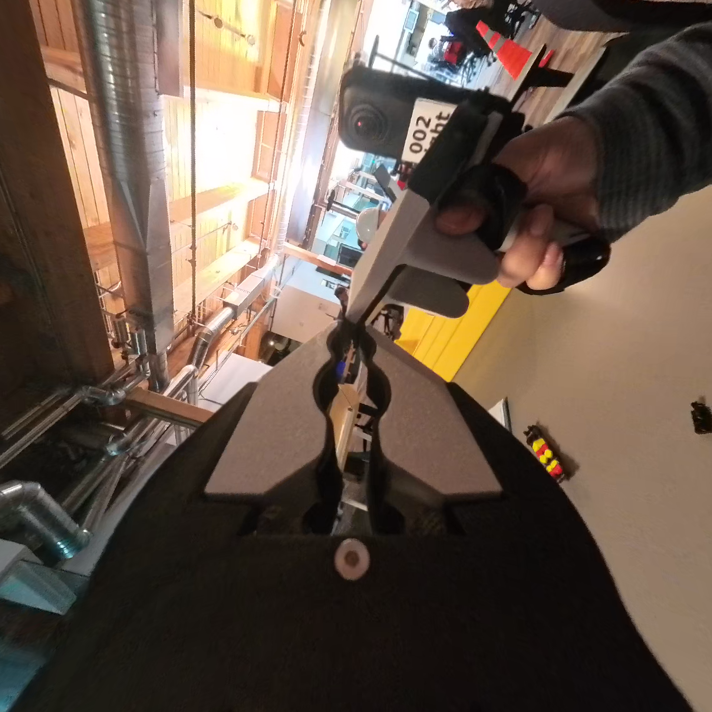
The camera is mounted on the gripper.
pixel x=190, y=227 camera distance: 365cm.
pixel x=247, y=35 depth value: 384cm.
shallower of pixel x=485, y=364 and pixel x=180, y=495: Pixel x=180, y=495.
